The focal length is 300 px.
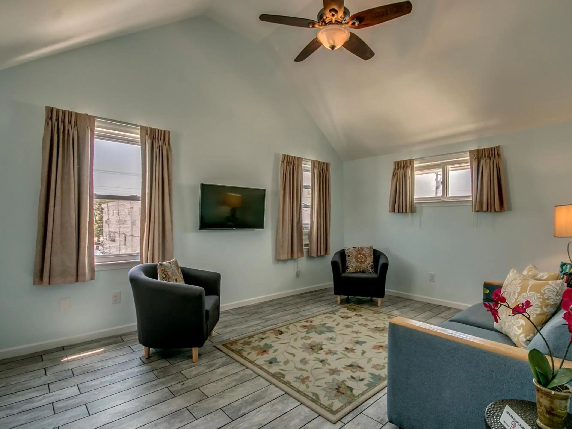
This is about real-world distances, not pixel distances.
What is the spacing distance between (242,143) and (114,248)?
83.7 inches

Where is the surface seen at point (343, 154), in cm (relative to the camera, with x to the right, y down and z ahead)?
(111, -114, 571)

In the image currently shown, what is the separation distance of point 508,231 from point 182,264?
416 centimetres

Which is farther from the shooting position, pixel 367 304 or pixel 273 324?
pixel 367 304

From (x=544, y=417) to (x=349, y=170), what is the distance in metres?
5.04

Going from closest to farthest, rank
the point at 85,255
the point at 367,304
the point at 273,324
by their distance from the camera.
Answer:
the point at 85,255 → the point at 273,324 → the point at 367,304

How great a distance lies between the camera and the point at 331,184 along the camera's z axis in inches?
222

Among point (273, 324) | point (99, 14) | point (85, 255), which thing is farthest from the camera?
point (273, 324)

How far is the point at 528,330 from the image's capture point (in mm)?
1687

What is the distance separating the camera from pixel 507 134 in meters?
3.79

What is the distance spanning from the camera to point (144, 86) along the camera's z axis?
11.5 ft

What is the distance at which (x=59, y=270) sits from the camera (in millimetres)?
2911

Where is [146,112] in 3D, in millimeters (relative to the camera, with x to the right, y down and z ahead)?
(-1600, -1171, 3526)

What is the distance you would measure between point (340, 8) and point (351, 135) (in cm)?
296

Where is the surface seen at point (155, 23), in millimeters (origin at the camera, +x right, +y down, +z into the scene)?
(-1418, -2084, 3329)

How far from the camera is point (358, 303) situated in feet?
14.8

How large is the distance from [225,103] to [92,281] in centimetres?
270

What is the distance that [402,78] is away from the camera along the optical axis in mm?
3775

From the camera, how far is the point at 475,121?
3875 mm

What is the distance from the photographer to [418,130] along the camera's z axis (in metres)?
4.41

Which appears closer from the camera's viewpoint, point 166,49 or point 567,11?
point 567,11

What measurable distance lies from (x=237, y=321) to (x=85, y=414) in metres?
1.88
